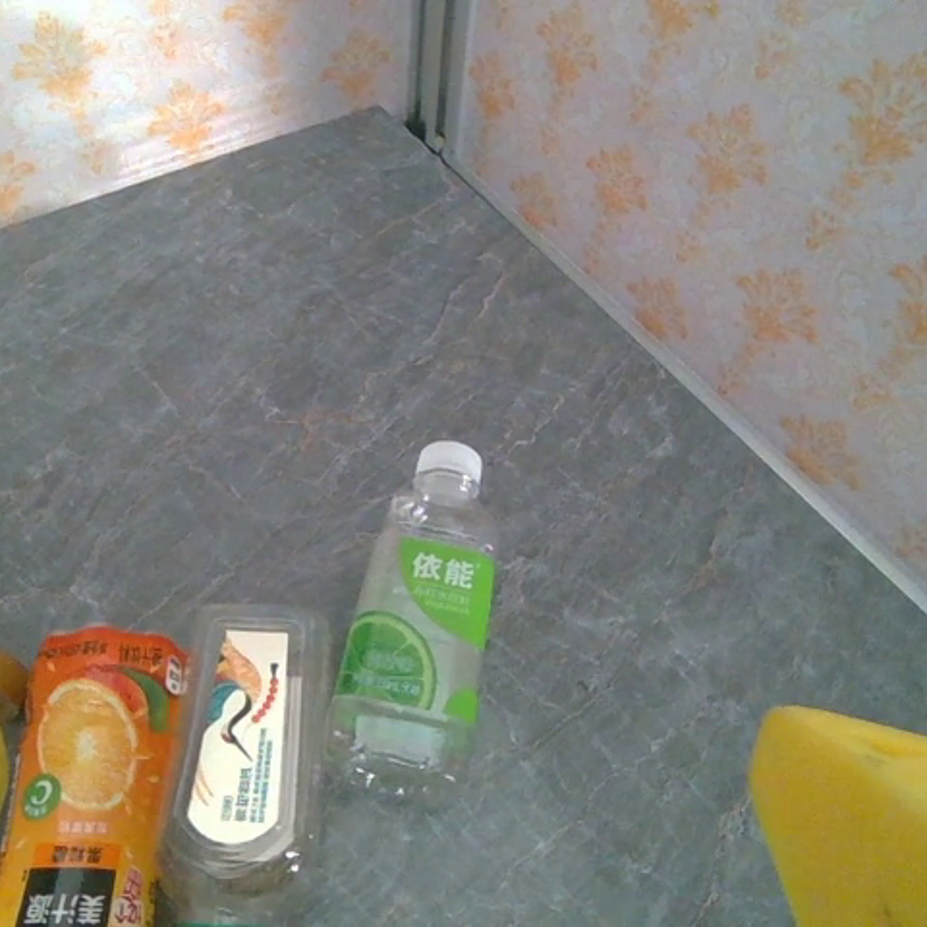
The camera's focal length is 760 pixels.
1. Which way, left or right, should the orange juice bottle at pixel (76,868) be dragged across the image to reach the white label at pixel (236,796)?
right
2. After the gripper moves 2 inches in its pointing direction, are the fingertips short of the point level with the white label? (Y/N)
Y
